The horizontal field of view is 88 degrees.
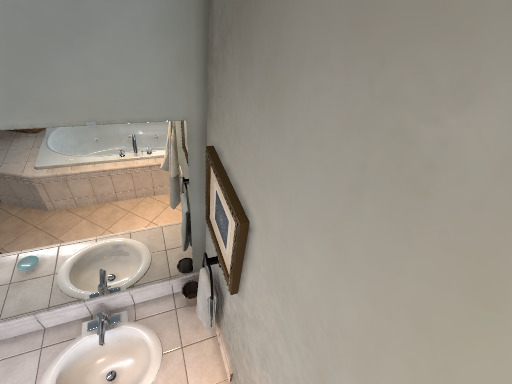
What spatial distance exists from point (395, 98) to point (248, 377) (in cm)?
99.9

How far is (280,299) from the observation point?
1.771 ft

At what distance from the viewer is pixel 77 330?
1334 mm

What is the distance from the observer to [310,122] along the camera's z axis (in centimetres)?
35.1

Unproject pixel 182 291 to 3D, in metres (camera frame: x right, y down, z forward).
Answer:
(-0.396, 0.536, 1.439)

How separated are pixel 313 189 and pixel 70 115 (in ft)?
2.450

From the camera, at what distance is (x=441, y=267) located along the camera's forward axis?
0.701 ft

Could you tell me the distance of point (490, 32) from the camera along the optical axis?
0.162 meters

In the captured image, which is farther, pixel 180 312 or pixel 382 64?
pixel 180 312

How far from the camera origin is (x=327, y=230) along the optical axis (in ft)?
1.155

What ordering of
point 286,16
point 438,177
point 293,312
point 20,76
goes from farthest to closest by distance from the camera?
point 20,76 > point 293,312 > point 286,16 > point 438,177

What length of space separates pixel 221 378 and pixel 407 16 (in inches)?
58.76

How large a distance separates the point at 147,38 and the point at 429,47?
715 millimetres

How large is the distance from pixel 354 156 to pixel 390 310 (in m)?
0.162

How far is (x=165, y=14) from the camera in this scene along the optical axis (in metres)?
0.681

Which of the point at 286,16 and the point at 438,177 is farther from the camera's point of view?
the point at 286,16

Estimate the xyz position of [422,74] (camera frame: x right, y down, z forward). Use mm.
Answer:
(128, -90, 205)

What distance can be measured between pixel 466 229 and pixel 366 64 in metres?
0.166

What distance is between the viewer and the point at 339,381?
1.245 ft

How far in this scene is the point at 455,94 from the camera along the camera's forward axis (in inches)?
7.30

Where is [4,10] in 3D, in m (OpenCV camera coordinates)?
(-0.541, -0.391, 0.575)

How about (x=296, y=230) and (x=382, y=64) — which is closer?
(x=382, y=64)

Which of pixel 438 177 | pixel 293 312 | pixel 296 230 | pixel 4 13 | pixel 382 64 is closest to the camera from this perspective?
pixel 438 177
